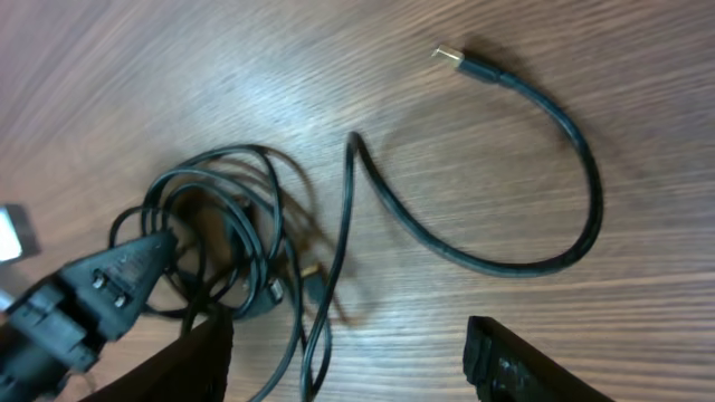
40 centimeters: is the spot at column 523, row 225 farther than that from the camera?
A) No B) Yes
A
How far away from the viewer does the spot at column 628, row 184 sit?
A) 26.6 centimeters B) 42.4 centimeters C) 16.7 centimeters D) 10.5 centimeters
C
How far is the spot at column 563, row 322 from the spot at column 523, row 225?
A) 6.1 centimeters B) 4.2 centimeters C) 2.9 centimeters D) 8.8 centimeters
A
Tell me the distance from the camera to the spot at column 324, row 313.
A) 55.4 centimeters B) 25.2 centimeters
B
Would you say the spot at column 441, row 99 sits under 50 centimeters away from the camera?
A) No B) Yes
B
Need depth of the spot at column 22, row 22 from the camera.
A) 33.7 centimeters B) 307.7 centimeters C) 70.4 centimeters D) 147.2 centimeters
A
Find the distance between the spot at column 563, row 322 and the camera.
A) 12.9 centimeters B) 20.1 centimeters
B
